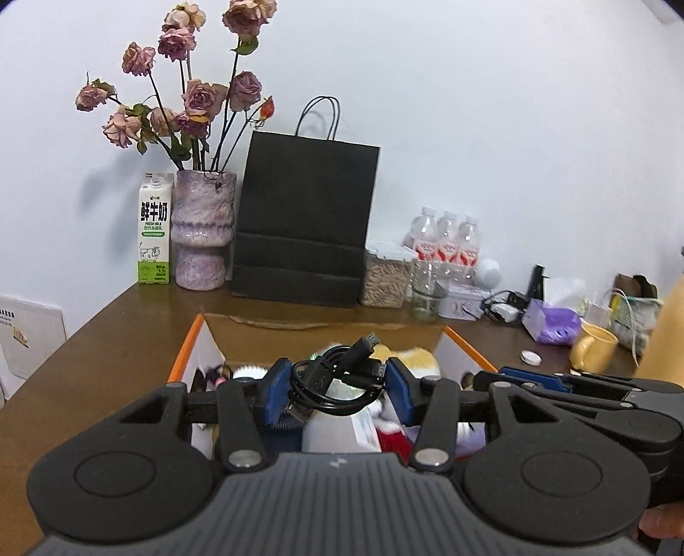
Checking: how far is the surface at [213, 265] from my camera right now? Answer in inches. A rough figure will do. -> 25 inches or so.
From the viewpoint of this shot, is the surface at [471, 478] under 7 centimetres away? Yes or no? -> Yes
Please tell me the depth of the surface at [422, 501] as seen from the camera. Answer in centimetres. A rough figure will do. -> Roughly 5 centimetres from the viewpoint.
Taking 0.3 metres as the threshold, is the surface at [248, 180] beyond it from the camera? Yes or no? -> Yes
